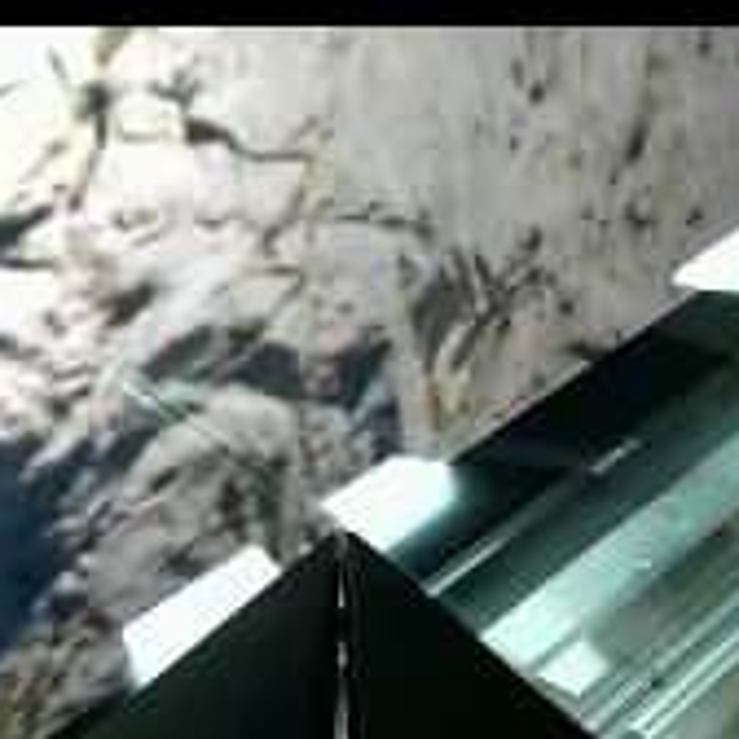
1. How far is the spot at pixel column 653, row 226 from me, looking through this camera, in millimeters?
448 millimeters.
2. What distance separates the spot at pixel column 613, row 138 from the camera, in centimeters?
41.8 centimeters.
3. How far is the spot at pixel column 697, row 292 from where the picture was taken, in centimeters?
47.8 centimeters.
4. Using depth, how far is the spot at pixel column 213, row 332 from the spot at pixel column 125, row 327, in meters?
0.030 meters.
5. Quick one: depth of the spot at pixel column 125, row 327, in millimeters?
324 millimeters.
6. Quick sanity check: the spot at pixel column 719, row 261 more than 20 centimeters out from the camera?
Yes.
